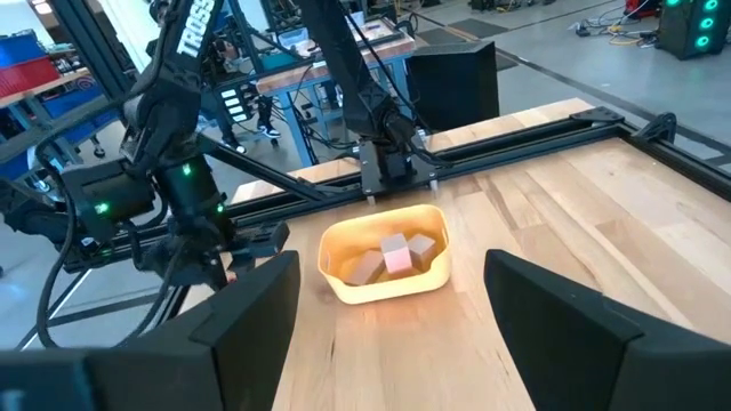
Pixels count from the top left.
The additional distance from the camera to the surface at column 142, row 312, beyond the surface at column 628, row 202, is 1.40 metres.
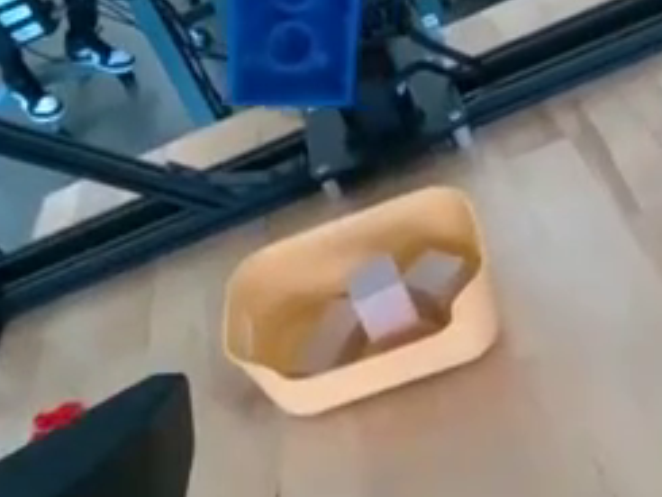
The additional distance from the camera to the surface at column 425, row 17, beyond the surface at column 406, row 174, is 0.16 metres.
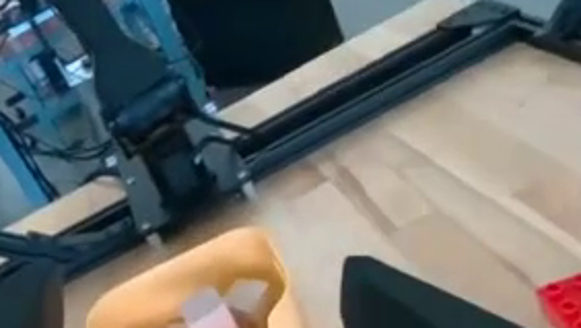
The additional distance from the camera to the surface at column 54, row 252, beyond the surface at column 511, row 252, is 0.14 metres.
